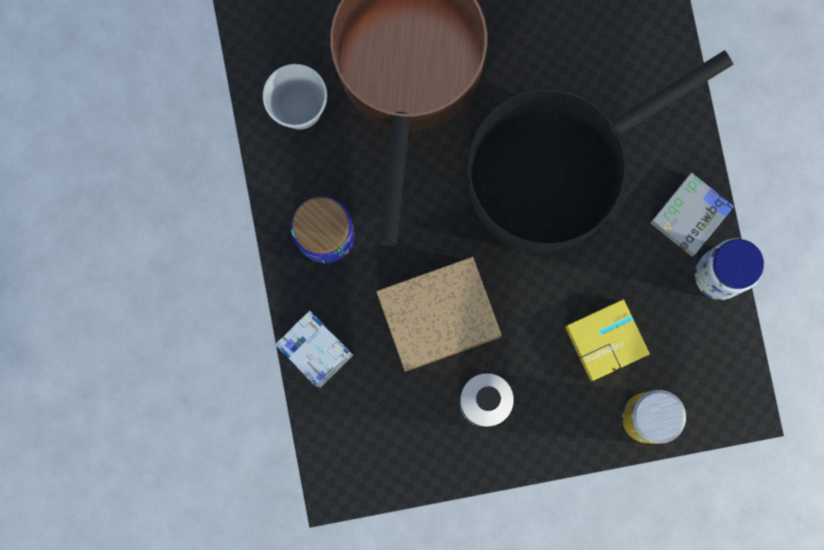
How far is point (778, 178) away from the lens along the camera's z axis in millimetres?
3043

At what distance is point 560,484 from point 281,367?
3.311 feet

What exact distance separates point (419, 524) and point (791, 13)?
119.9cm

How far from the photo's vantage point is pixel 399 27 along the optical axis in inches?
85.35

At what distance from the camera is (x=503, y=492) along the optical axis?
299.3 centimetres

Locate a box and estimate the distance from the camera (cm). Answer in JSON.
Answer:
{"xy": [439, 314], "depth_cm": 207.7}

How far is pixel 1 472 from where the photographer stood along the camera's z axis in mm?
3012

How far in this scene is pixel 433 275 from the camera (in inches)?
81.99

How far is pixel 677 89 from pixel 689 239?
0.679ft

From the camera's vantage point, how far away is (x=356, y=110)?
85.10 inches

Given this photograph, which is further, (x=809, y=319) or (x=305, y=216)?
(x=809, y=319)

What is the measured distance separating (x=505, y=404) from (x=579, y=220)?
0.308 m

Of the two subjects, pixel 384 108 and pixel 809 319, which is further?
pixel 809 319

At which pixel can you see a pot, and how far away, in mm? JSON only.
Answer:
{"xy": [407, 72], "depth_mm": 2162}

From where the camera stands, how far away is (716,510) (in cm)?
298.3

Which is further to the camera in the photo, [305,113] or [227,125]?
[227,125]

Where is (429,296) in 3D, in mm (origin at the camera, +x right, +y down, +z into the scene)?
(23, 28, 2080)

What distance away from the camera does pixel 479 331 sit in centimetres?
207.4

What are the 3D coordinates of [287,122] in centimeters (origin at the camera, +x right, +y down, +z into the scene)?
(-16.6, -20.4, 215.7)
